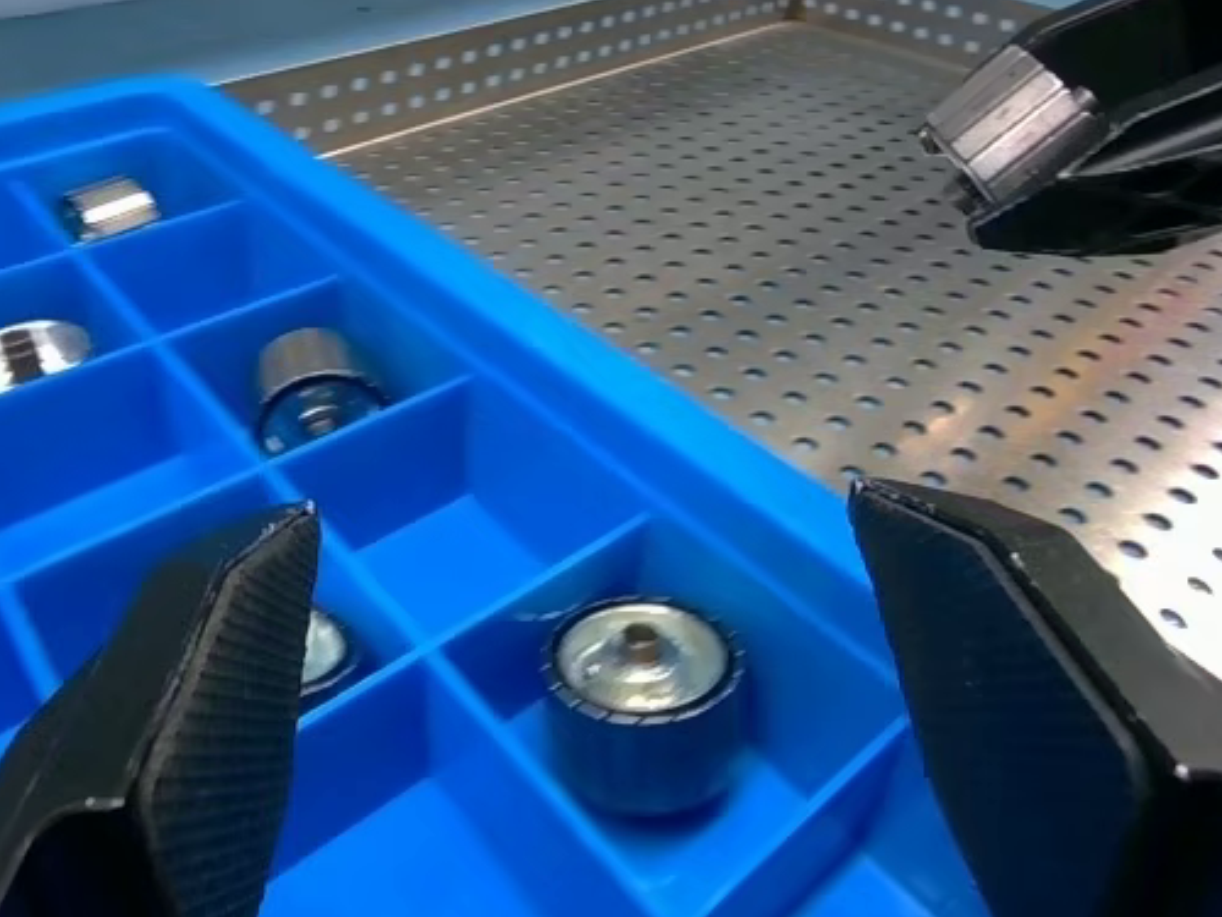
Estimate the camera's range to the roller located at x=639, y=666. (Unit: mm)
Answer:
Its depth is about 162 mm.
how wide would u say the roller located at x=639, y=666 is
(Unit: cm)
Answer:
Best guess: 3 cm.
